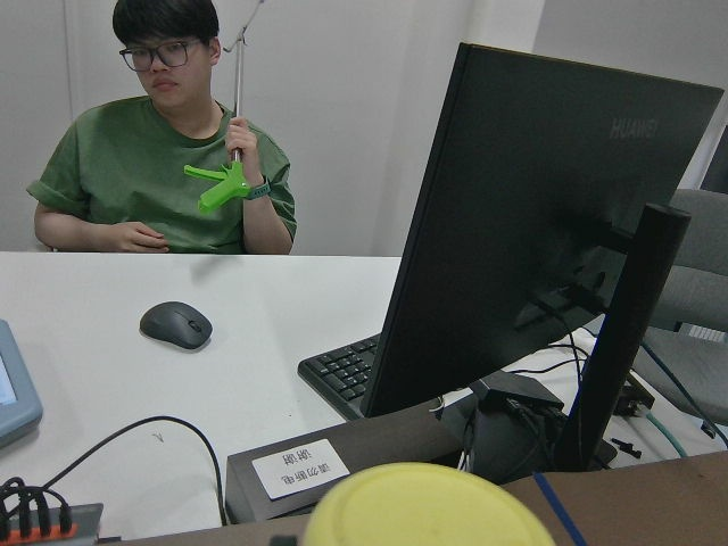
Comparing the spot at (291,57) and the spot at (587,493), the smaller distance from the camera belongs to the spot at (587,493).
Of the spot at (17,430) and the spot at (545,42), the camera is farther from the spot at (545,42).
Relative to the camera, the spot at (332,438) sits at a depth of 534 mm.
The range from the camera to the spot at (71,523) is 444 mm.
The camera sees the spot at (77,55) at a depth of 1827 mm.
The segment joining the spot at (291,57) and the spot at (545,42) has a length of 959 mm.
